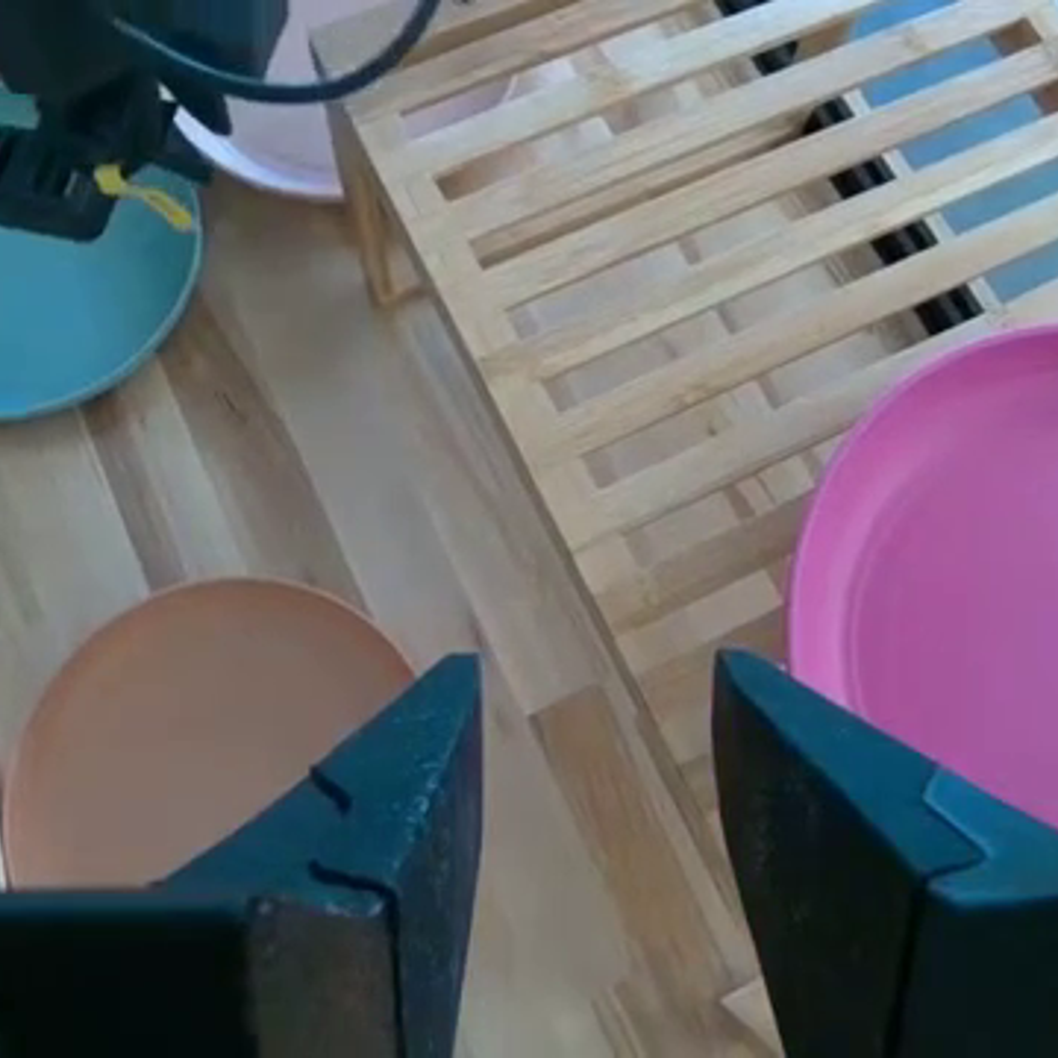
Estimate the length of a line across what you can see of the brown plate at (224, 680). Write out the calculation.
Real size ~ 17.4 cm
Edges: (6, 855), (336, 599)
Size in pixels = sqrt((336 - 6)**2 + (855 - 599)**2) = 418 px
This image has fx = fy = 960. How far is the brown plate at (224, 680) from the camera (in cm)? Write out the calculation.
Depth = focal length * real size / size in pixels = 960 * 17.4 / 418 = 40.0 cm
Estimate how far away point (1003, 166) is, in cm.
32.3
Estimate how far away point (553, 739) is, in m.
0.434
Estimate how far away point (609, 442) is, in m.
0.293
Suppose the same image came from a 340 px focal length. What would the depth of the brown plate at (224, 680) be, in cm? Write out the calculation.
Depth = focal length * real size / size in pixels = 340 * 17.4 / 418 = 14.2 cm
